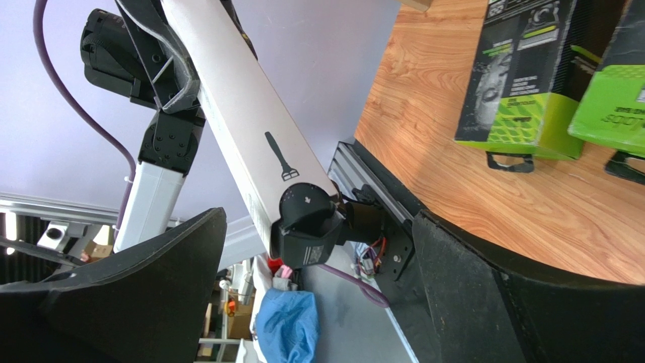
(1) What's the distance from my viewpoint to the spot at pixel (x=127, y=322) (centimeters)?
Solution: The depth is 7.5 centimeters.
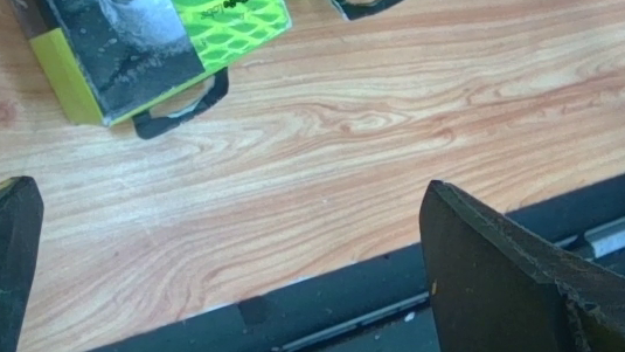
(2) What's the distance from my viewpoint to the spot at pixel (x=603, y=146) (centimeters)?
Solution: The depth is 54.2 centimeters.
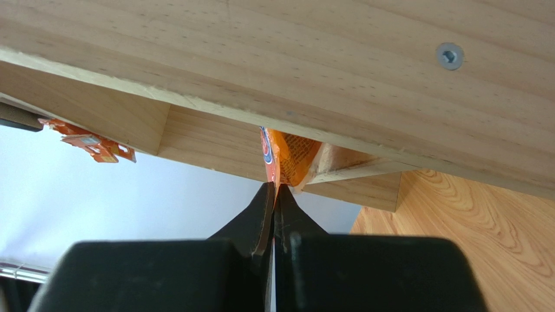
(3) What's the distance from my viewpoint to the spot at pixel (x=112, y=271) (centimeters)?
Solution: The depth is 3.2 centimeters.
